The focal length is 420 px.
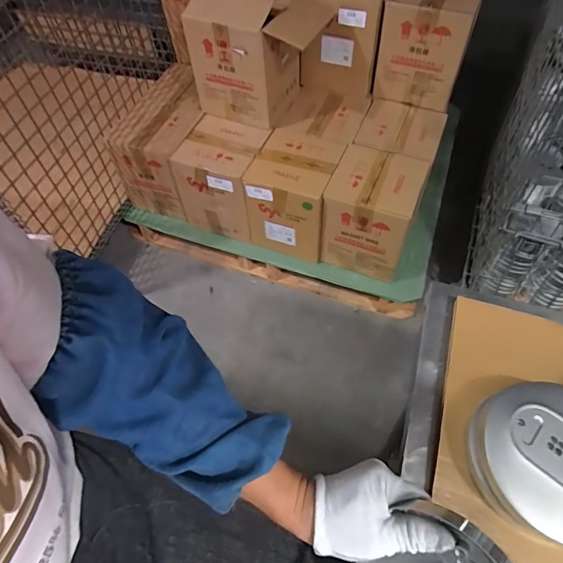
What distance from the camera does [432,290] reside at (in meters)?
0.528

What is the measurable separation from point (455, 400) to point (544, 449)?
0.093 m

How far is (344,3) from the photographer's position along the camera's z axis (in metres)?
1.079

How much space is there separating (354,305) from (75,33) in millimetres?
1528

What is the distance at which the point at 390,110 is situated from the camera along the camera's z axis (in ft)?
4.150

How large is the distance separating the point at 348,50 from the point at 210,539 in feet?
3.856

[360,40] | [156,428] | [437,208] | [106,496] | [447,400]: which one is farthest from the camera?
[437,208]

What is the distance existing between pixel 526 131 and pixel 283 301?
821 mm

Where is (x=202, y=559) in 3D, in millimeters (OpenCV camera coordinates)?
(-69, 244, 377)

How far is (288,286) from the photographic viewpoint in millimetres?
1324

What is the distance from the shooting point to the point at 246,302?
1.289 m

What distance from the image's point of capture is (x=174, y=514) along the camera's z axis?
389mm

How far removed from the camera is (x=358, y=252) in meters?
1.158

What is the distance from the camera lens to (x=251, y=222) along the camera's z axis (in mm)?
1206

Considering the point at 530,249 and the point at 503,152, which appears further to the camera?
the point at 503,152

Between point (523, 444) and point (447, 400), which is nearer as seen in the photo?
point (523, 444)

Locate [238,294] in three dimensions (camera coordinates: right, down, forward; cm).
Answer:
(-13.1, 3.8, 130.0)

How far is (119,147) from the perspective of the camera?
1.193m

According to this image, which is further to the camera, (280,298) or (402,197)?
(280,298)

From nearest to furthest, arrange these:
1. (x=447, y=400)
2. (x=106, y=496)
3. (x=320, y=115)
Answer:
(x=106, y=496)
(x=447, y=400)
(x=320, y=115)

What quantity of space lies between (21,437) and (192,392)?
136 millimetres

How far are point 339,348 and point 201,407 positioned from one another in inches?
35.38

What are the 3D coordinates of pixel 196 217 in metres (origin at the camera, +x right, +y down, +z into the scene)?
(-0.256, -0.196, 1.288)
